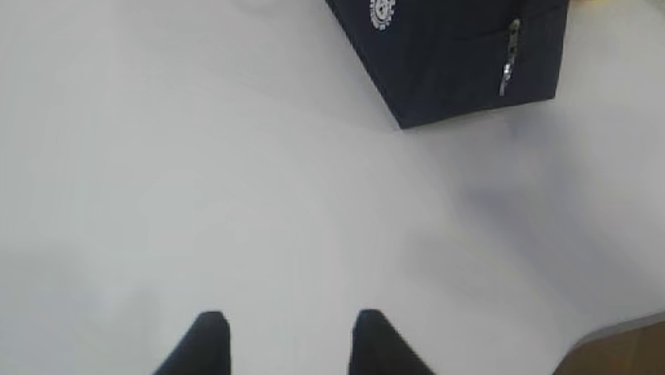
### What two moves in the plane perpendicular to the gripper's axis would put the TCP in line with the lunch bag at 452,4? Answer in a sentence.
It's 10.1 centimeters to the right and 3.8 centimeters up in the gripper's frame.

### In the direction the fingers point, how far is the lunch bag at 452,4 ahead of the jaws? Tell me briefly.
Around 29.7 centimeters to go.

